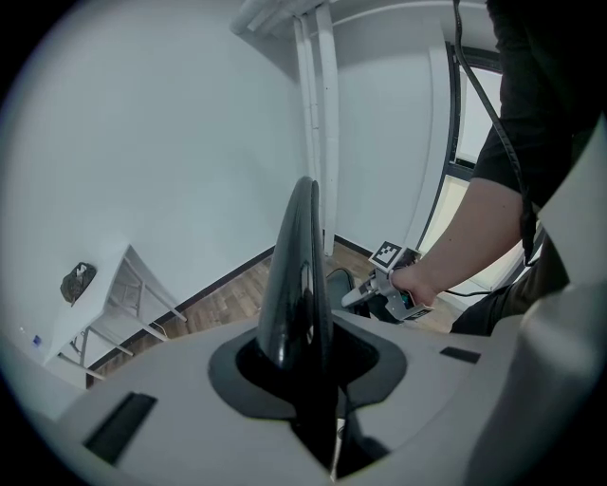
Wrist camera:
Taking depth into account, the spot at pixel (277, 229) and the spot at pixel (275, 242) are 14.7 cm apart.
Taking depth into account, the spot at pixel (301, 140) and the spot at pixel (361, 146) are 61.2 cm apart.
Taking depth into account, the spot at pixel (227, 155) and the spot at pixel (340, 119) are 87.4 cm apart.
